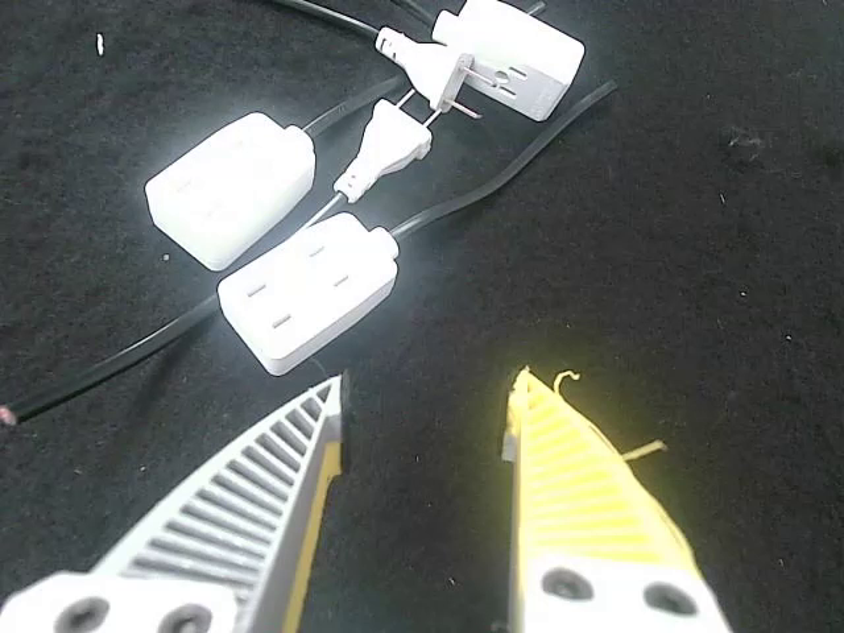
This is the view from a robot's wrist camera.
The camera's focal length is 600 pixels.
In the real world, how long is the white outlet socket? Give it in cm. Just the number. 5.7
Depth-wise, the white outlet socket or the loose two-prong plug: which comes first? white outlet socket
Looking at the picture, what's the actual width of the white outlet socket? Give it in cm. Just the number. 3.2
